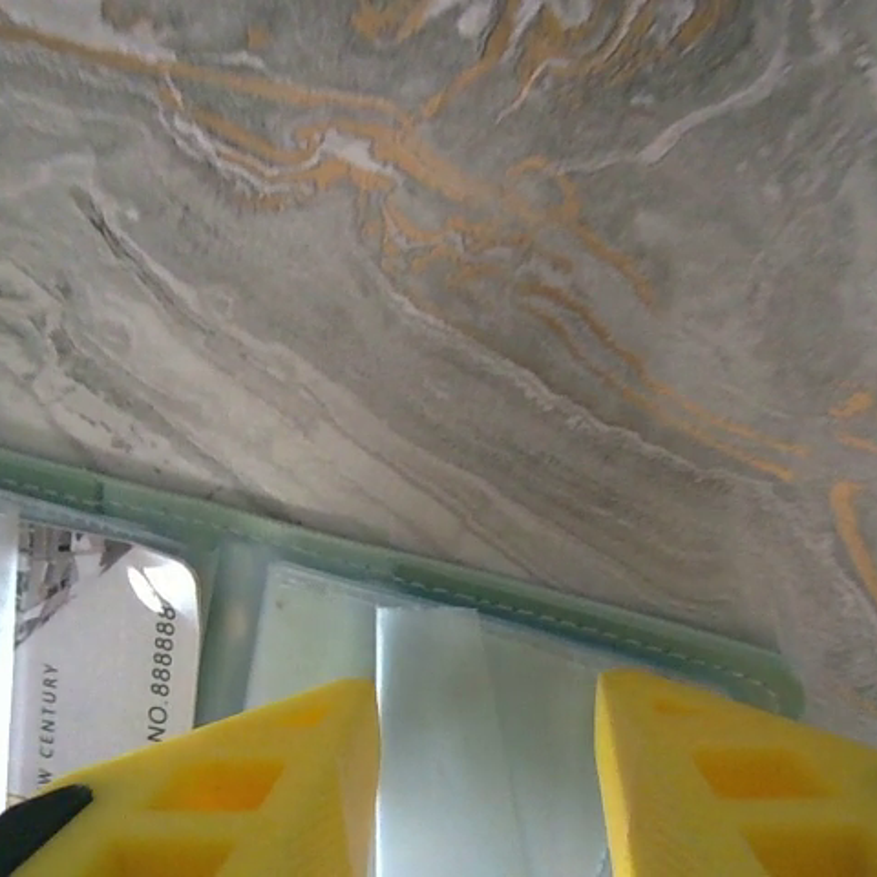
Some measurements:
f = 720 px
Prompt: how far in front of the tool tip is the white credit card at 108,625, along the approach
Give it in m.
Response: 0.012

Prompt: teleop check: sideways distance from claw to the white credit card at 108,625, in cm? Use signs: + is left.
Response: 5.4

